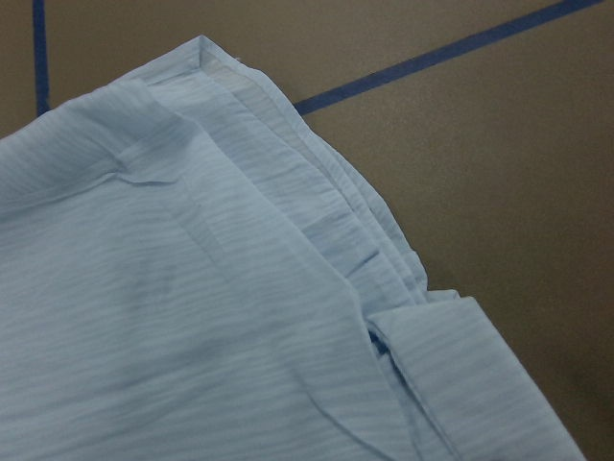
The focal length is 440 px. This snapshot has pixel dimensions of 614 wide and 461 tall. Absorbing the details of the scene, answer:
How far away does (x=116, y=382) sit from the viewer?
20.1 centimetres

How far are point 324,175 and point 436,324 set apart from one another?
0.091m

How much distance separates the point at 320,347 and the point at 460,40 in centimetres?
18.6

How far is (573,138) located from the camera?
0.213 metres

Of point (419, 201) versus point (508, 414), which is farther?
point (419, 201)

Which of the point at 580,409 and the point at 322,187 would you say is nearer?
the point at 580,409

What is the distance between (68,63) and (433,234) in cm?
27.4

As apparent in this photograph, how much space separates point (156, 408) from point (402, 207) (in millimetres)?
144

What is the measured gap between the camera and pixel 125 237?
0.233 meters

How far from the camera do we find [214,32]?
0.962 feet

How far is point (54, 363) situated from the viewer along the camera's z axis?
21.1 centimetres

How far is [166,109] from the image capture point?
0.264 meters

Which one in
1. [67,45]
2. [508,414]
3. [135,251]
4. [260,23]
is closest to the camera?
[508,414]

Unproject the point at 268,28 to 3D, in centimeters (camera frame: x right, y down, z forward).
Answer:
(-2.6, -12.9, 28.4)

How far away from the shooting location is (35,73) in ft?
1.020

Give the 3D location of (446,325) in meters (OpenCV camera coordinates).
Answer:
(0.057, 0.040, 0.184)

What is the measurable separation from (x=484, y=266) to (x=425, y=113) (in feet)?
0.289

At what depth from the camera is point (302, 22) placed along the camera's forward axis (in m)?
0.281

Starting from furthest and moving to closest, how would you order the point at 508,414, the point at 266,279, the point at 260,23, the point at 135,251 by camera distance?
the point at 260,23, the point at 135,251, the point at 266,279, the point at 508,414

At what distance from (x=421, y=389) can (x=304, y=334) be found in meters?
0.053

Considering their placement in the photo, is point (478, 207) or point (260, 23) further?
point (260, 23)

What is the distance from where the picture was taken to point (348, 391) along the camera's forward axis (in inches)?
7.19

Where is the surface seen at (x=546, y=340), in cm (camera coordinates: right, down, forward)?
(9.6, 4.5, 17.9)
